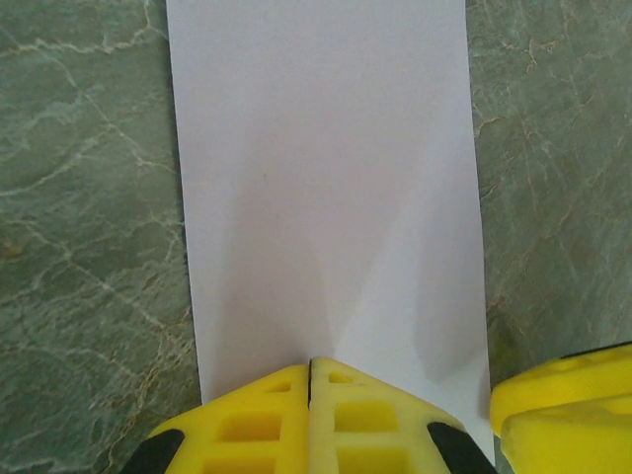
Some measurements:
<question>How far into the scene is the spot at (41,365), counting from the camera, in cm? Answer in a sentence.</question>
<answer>The estimated depth of the spot at (41,365) from the camera is 6.6 centimetres.</answer>
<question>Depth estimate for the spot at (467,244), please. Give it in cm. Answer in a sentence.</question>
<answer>The spot at (467,244) sits 12.7 centimetres from the camera.</answer>
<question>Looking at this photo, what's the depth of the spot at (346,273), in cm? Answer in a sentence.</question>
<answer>The spot at (346,273) is at a depth of 10.0 centimetres.</answer>
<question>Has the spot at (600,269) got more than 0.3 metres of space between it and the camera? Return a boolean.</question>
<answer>false</answer>
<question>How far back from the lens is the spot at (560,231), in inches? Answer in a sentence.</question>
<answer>The spot at (560,231) has a depth from the camera of 6.3 inches.</answer>
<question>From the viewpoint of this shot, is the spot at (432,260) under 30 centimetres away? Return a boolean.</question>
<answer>true</answer>
